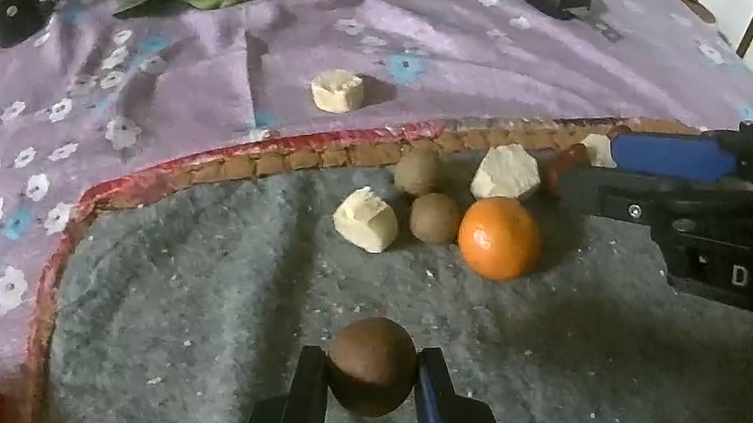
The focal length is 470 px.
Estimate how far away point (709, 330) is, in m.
0.173
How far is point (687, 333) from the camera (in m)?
0.173
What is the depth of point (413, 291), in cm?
18.2
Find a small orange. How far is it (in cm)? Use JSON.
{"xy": [498, 234], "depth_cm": 16.7}
